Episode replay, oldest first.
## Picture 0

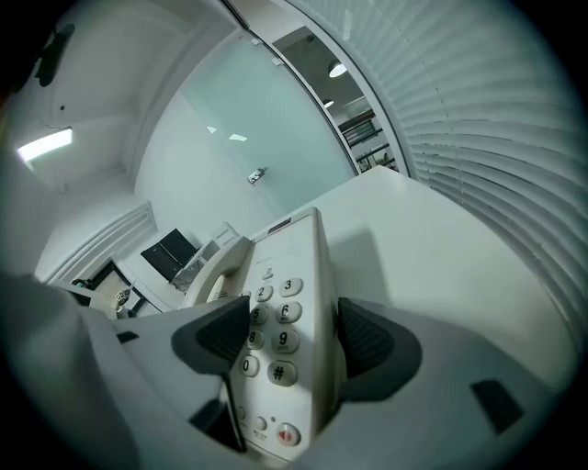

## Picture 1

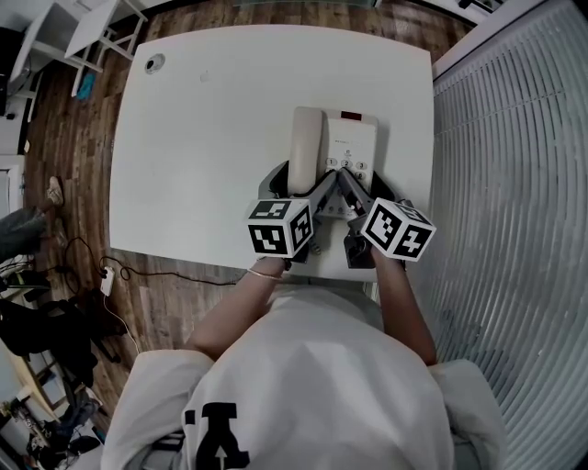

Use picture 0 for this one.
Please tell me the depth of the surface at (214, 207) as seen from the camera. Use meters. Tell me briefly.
About 1.494 m.
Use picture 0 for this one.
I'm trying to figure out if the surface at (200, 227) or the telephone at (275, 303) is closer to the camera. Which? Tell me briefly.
The telephone at (275, 303) is closer.
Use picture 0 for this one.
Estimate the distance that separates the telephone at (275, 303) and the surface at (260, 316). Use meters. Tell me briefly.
roughly 0.017 m
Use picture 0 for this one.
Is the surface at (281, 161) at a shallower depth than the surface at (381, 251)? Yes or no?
no
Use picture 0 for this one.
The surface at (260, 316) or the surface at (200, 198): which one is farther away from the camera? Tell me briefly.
Probably the surface at (200, 198).
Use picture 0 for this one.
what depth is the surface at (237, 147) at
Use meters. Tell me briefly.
Roughly 1.116 m from the viewpoint.
